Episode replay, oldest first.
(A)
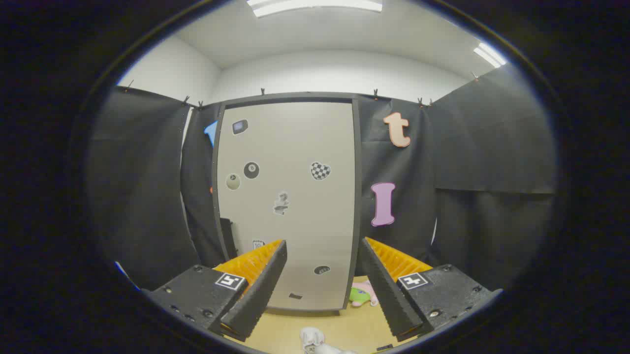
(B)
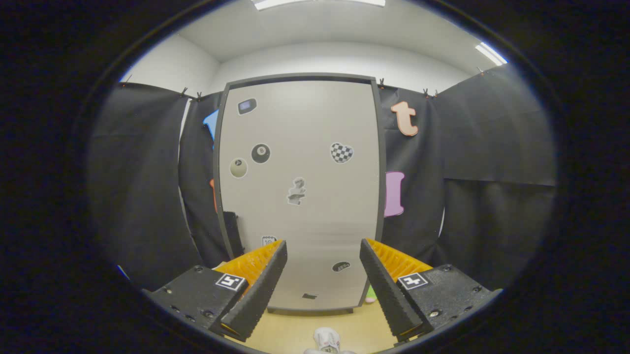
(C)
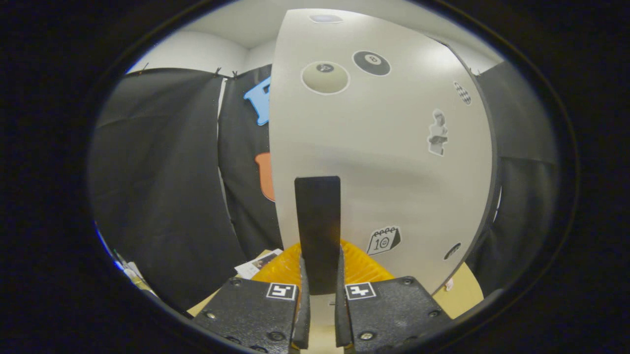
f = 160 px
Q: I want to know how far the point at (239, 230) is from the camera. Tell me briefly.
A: 98.3cm, roughly.
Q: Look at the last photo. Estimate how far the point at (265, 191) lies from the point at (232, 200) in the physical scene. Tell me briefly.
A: Just about 30.8cm.
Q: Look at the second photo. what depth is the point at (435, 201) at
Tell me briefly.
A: It's roughly 75.3cm from the lens.
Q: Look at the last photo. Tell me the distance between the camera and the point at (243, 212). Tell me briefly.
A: 95.6cm from the camera.
